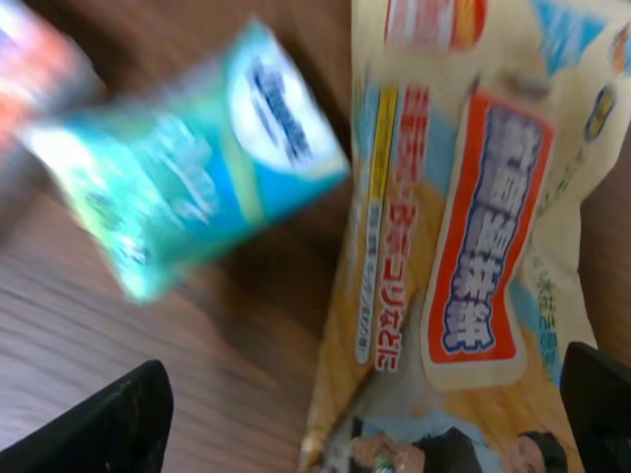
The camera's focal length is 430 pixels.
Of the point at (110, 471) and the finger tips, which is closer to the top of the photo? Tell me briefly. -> The finger tips are closer to the top edge than the point at (110, 471).
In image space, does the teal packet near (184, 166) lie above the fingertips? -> Yes.
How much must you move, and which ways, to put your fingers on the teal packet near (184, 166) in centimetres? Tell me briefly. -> That's 4 cm left, 4 cm up and 4 cm forward.
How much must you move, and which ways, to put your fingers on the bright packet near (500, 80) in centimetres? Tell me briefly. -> That's 5 cm right, 6 cm up and 7 cm forward.
